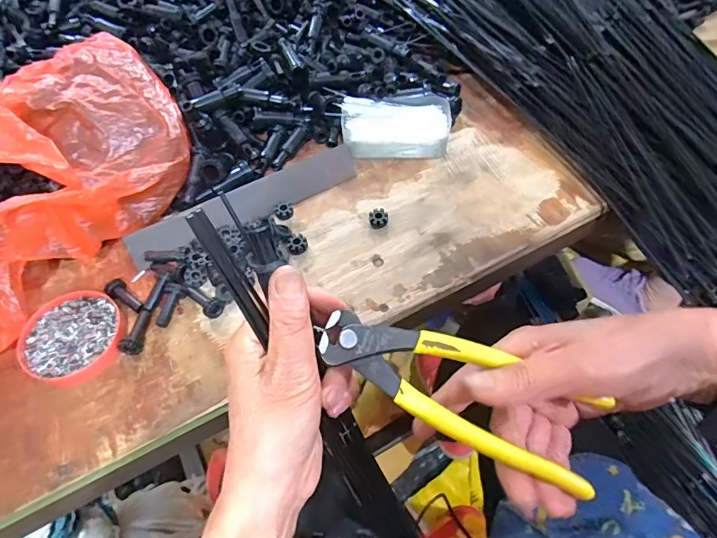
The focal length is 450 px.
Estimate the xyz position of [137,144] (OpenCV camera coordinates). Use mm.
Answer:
(-219, -124, 443)

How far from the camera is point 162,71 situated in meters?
0.524

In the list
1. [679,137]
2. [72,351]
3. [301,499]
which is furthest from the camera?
[679,137]

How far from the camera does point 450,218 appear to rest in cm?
45.7

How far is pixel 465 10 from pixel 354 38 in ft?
0.483

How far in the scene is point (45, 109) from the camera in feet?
1.376

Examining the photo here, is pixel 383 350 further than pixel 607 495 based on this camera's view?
No

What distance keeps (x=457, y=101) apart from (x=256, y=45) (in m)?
0.248

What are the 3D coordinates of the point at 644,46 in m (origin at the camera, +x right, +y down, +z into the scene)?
(0.324, -0.252, 0.506)

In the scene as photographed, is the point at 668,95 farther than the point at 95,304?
Yes

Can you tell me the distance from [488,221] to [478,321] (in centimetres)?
47.1

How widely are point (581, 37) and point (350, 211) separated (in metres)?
0.338

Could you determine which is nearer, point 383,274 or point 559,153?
point 383,274

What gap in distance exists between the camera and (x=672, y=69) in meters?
0.487

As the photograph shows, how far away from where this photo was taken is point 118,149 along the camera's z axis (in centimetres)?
43.7

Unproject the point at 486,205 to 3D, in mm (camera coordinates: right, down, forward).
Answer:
(133, -66, 466)

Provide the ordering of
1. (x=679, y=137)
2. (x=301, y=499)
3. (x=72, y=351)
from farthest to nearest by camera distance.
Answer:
1. (x=679, y=137)
2. (x=72, y=351)
3. (x=301, y=499)

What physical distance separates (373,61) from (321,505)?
513 millimetres

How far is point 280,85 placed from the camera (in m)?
0.523

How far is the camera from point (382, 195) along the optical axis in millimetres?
473

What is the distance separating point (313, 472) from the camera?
0.807ft

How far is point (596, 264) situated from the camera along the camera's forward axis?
1064 mm

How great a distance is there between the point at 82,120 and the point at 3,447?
0.292 metres
